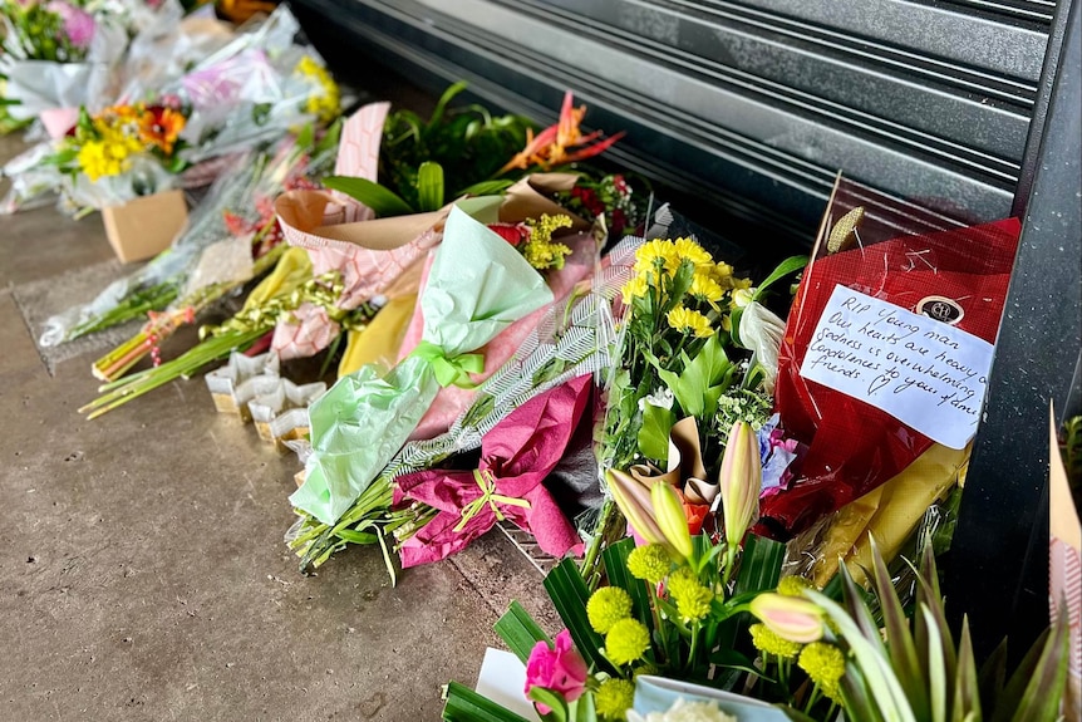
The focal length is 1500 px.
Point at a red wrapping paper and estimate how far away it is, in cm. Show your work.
Position in the image: (855, 422)
Opposite edges: (767, 533), (958, 229)
Size in the image = sqrt((958 - 767)**2 + (533 - 229)**2) = 359 px
True size ~ 39.7 cm
Distance = focal length * true size / size in the image = 1500 * 39.7 / 359 = 165.9 cm
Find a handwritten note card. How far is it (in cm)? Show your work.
Position in the image: (901, 366)
Opposite edges: (819, 323), (982, 403)
Size in the image = sqrt((982 - 819)**2 + (403 - 323)**2) = 182 px
True size ~ 19.8 cm
Distance = focal length * true size / size in the image = 1500 * 19.8 / 182 = 163.2 cm
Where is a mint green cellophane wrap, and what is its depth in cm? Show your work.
Position in the image: (411, 386)
Opposite edges: (303, 509), (508, 245)
Size in the image = sqrt((508 - 303)**2 + (509 - 245)**2) = 334 px
True size ~ 41.9 cm
Distance = focal length * true size / size in the image = 1500 * 41.9 / 334 = 188.2 cm
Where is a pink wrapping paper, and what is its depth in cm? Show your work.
Position in the image: (334, 234)
Opposite edges: (316, 352), (384, 103)
Size in the image = sqrt((384 - 316)**2 + (352 - 103)**2) = 258 px
True size ~ 35.5 cm
Distance = focal length * true size / size in the image = 1500 * 35.5 / 258 = 206.4 cm
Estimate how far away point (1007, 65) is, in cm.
180.9
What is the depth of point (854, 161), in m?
2.040
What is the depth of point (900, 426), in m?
1.656
